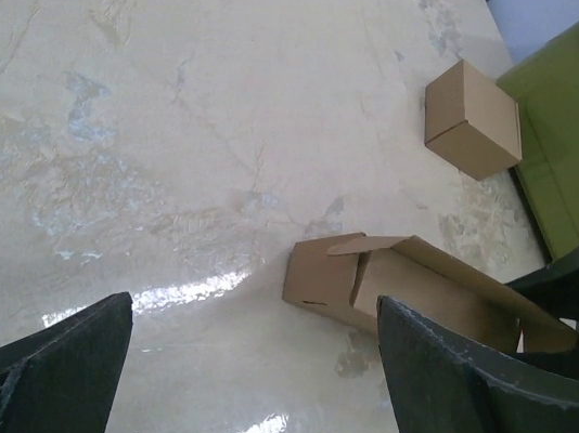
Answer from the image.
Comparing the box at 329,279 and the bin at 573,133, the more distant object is the bin.
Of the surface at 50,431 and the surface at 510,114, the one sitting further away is the surface at 510,114.
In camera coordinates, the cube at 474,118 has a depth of 51.1 cm.
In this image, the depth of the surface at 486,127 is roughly 51.9 cm.
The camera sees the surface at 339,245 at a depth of 29.9 cm.
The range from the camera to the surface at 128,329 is 14.2 cm.
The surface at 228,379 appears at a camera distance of 30.6 cm.
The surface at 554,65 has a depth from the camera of 56.6 cm.
